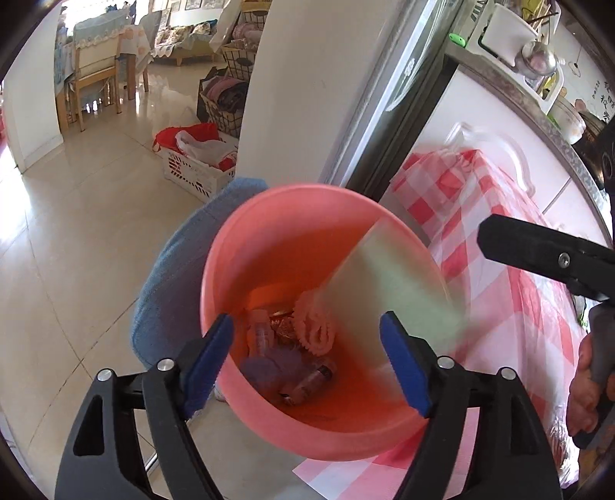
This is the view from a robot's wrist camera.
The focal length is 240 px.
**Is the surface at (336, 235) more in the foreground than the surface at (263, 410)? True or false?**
false

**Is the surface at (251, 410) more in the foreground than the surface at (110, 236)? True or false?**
true

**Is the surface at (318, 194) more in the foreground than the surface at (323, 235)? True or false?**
true

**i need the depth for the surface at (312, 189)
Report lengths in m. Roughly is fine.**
0.21

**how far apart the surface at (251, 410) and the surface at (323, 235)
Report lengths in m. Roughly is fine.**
0.20

